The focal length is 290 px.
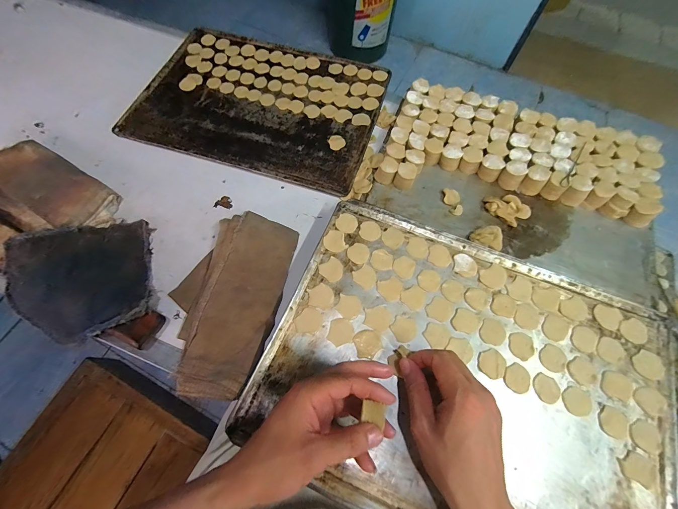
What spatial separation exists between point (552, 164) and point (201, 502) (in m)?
0.627

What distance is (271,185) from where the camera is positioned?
1.617ft

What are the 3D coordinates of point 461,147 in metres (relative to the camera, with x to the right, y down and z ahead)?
(0.210, -0.183, 0.494)

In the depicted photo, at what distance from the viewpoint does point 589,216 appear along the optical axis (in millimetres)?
474

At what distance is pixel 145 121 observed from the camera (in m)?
0.539

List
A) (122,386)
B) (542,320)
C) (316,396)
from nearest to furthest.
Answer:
(316,396) < (542,320) < (122,386)

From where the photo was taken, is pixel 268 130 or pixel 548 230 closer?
pixel 548 230

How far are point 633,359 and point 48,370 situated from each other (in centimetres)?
166.0

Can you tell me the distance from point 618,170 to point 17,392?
1874 mm

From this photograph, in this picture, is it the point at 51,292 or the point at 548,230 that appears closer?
the point at 51,292

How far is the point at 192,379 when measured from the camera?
13.71 inches

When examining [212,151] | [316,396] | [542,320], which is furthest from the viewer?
[212,151]

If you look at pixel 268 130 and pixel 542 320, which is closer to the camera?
pixel 542 320

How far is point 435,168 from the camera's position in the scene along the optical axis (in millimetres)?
519

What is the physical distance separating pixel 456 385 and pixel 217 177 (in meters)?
0.468

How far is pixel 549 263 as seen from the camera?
44.0 centimetres

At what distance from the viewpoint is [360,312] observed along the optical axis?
0.369 meters

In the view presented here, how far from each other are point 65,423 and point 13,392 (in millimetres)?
452

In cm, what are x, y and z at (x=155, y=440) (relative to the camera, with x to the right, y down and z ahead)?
(-53.9, 54.7, 84.5)

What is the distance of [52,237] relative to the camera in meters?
0.409

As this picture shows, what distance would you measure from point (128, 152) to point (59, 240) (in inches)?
7.65

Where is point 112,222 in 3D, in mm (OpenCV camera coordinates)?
(-361, -52, 459)

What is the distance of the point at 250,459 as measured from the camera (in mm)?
235
